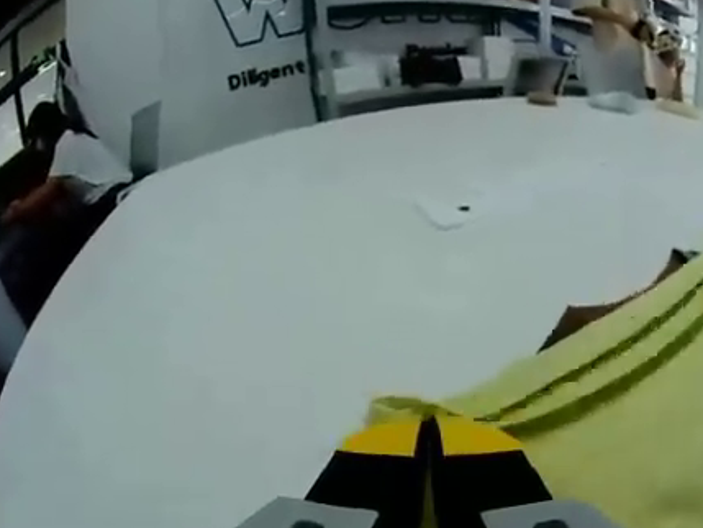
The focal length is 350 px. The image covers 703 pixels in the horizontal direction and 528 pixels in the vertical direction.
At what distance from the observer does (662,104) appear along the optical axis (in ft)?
2.528

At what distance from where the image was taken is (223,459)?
0.431 ft

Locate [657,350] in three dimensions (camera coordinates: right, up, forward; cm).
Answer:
(13.3, -4.0, 10.7)

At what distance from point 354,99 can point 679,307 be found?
6.045ft

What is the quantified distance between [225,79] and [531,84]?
1.891m

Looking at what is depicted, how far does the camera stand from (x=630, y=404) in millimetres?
96

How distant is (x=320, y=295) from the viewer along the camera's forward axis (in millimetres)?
218

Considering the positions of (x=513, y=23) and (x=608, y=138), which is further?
(x=513, y=23)

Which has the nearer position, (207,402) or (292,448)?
(292,448)

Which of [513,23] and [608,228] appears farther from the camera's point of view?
[513,23]

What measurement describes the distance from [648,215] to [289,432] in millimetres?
323

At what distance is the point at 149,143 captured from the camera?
1.495 m

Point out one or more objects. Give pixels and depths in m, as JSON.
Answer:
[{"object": "brown template", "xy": [572, 322], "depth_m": 0.148}, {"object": "white table", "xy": [225, 297], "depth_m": 0.238}]

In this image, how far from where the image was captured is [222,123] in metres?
2.117

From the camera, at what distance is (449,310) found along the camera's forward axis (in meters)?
0.184

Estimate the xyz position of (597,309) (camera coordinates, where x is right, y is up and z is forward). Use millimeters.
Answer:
(130, -25, 152)

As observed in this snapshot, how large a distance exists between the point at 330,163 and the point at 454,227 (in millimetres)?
254

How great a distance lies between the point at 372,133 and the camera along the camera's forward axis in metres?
0.587
